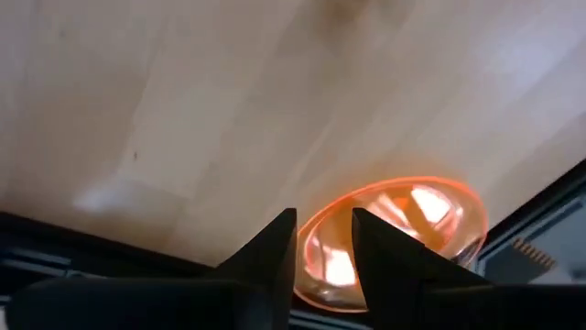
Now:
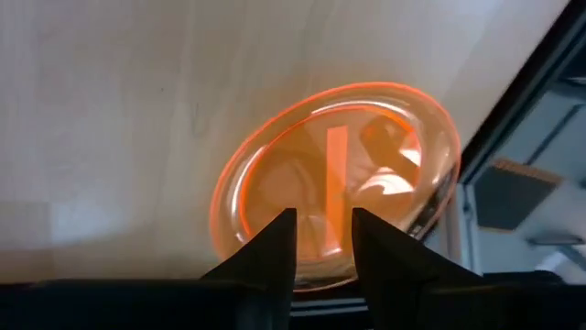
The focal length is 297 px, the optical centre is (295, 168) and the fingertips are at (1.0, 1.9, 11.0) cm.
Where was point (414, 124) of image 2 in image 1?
[455, 207]
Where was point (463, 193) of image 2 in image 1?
[476, 266]
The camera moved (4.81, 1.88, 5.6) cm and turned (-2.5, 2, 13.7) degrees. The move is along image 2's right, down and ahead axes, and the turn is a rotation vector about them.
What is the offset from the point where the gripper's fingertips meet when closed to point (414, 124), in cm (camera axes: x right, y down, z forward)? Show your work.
In image 1: (455, 207)
Lens distortion: small
With the camera's turn undone = (455, 207) rotated by (2.5, -2, -13.7) degrees = (445, 156)
Shift in y = 156 − 124 = 32 px
Pixels from centre = 156 − 168 = -12 px
Depth = (focal length × move down − pixels from centre × move ahead) / shift = (297 × 1.88 − (-12) × 5.6) / 32 = (558.36 − (-67.2)) / 32 = 625.56 / 32 = 19.5 cm
Right of the camera = (x − centre x) × depth / focal length = (414 − 295) × 19.5 / 297 = 7.8 cm
Down from the camera = (y − centre y) × depth / focal length = (124 − 168) × 19.5 / 297 = -2.9 cm
Offset = (right, down, depth) − fingertips = (7.8, -2.9, 19.5) − (1.0, 1.9, 11.0) = (6.8, -4.8, 8.5) cm
Is that point where the fingertips would close? no
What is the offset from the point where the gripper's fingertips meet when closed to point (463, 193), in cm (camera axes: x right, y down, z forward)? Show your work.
In image 1: (476, 266)
Lens distortion: small
With the camera's turn undone = (476, 266) rotated by (2.5, -2, -13.7) degrees = (476, 207)
Shift in y = 207 − 193 = 14 px
Pixels from centre = 207 − 168 = 39 px
Depth = (focal length × move down − pixels from centre × move ahead) / shift = (297 × 1.88 − 39 × 5.6) / 14 = (558.36 − 218.4) / 14 = 339.96 / 14 = 24.3 cm
Right of the camera ≈ 13.9 cm
Down from the camera ≈ 2.1 cm
Offset = (right, down, depth) − fingertips = (13.9, 2.1, 24.3) − (1.0, 1.9, 11.0) = (12.9, 0.2, 13.3) cm
Is that point where the fingertips would close? no
